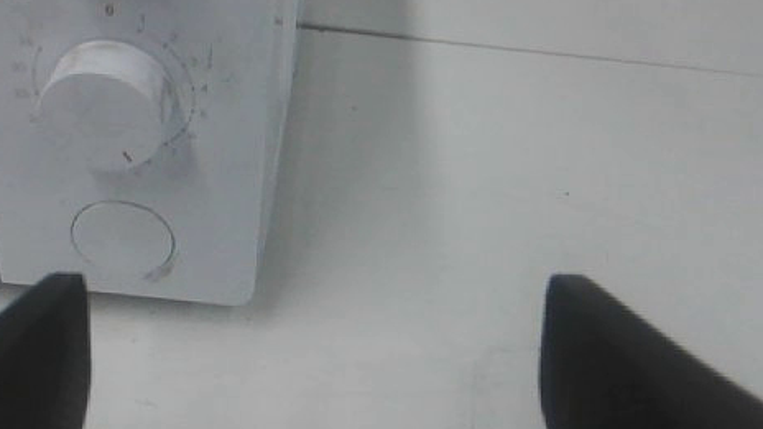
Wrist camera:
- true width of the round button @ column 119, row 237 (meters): 0.04
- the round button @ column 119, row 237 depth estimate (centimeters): 29
